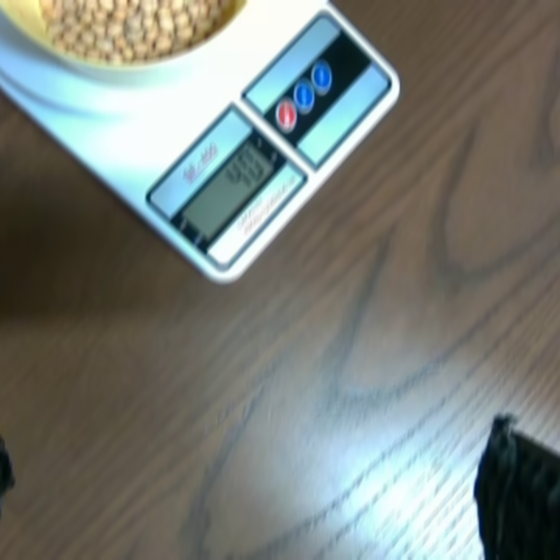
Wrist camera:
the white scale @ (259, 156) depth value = 264 mm
